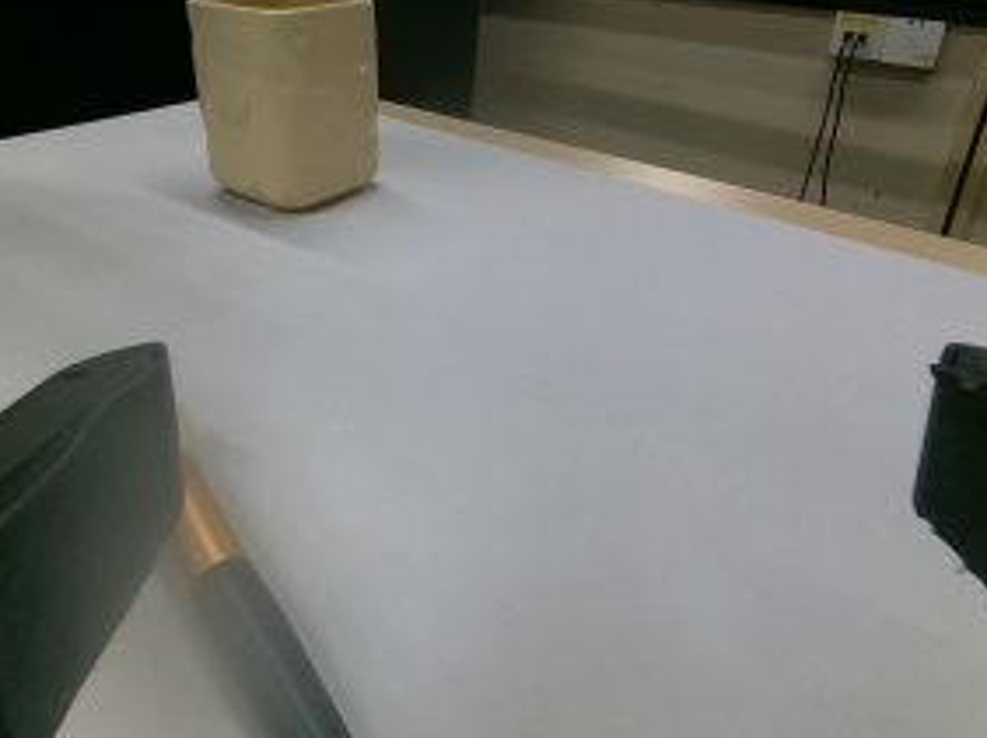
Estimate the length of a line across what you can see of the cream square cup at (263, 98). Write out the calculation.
Actual size ~ 9.6 cm
Edges: (200, 103), (375, 92)
Apparent size = sqrt((375 - 200)**2 + (103 - 92)**2) = 175 px
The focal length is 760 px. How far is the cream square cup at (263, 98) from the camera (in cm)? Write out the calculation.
Depth = focal length * actual size / apparent size = 760 * 9.6 / 175 = 41.7 cm
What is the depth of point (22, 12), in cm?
76.8
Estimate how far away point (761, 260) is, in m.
0.39
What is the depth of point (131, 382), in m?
0.08
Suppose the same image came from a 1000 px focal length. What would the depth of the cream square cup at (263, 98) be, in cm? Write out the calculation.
Depth = focal length * actual size / apparent size = 1000 * 9.6 / 175 = 54.9 cm
